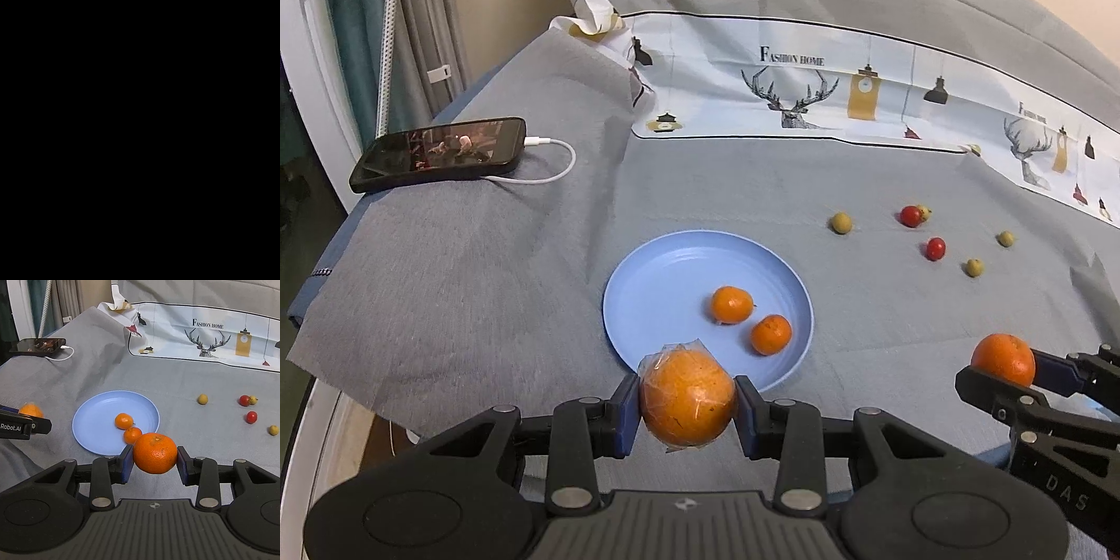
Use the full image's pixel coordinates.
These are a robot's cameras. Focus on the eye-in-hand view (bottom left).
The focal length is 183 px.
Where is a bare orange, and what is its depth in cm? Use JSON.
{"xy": [155, 452], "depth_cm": 12.4}
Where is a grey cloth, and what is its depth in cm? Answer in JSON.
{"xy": [206, 374], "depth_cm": 58.5}
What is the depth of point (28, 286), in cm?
68.6
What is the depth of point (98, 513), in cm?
5.0
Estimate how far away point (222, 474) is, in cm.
8.9
